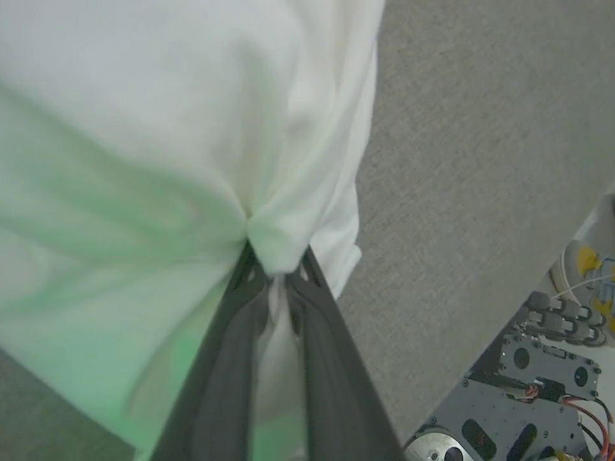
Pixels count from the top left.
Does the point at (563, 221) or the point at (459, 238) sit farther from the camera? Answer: the point at (563, 221)
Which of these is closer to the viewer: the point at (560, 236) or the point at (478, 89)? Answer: the point at (478, 89)
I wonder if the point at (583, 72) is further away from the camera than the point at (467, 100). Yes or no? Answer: yes
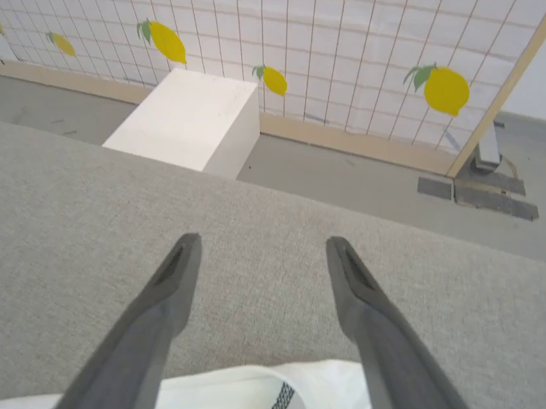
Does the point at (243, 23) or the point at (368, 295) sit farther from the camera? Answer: the point at (243, 23)
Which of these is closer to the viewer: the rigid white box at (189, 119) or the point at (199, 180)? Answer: the point at (199, 180)
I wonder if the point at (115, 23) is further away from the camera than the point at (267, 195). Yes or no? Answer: yes
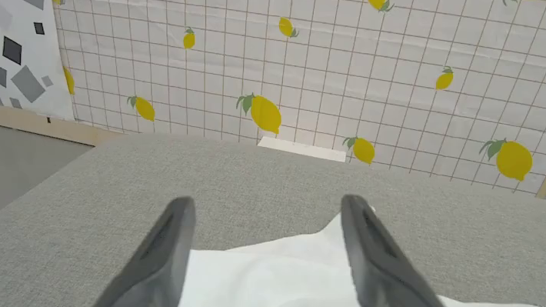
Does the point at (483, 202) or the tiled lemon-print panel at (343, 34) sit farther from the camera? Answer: the tiled lemon-print panel at (343, 34)
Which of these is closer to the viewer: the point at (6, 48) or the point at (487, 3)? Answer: the point at (487, 3)
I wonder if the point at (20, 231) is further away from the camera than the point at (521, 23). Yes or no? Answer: no
